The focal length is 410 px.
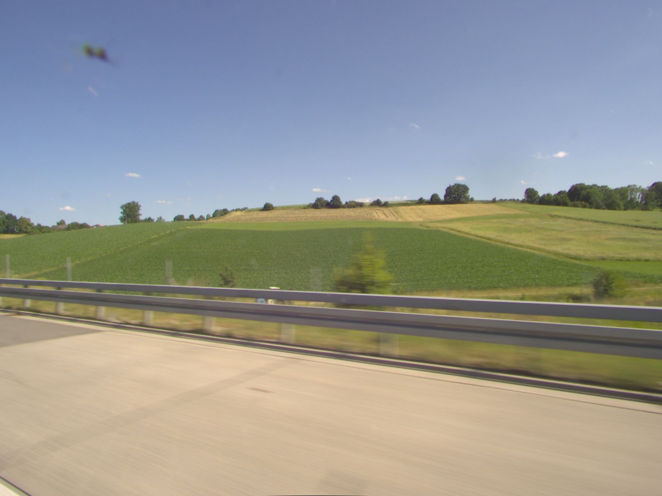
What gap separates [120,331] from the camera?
862cm

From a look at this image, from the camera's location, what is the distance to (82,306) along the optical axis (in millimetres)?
12525

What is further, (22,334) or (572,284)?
(572,284)

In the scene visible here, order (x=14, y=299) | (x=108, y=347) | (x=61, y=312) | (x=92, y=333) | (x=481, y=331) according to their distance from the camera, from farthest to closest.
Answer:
(x=14, y=299)
(x=61, y=312)
(x=92, y=333)
(x=108, y=347)
(x=481, y=331)

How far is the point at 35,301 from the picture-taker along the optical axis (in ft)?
44.4

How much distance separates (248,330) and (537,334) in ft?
17.7

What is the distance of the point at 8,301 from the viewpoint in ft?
45.2

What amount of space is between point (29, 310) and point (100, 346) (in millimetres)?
6937

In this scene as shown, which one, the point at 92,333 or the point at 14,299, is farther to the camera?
the point at 14,299

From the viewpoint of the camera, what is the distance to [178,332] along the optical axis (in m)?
8.41

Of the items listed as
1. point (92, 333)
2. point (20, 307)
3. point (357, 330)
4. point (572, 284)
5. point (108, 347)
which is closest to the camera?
point (357, 330)

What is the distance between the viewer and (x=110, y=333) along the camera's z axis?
8.27 meters

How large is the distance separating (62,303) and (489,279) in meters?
75.0

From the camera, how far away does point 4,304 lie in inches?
505

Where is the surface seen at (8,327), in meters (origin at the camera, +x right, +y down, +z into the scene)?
(-7.39, 1.75, 8.98)

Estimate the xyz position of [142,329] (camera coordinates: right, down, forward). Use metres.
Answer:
(-4.20, 1.75, 8.88)

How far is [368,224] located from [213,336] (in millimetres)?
6933

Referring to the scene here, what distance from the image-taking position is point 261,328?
8.46 meters

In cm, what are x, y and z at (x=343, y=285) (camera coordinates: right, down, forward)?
(40, 117, 1319)

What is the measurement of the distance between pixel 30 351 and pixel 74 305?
6646mm

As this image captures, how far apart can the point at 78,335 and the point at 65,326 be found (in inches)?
51.6

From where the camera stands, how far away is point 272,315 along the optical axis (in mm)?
7135

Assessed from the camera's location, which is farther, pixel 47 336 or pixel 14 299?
pixel 14 299
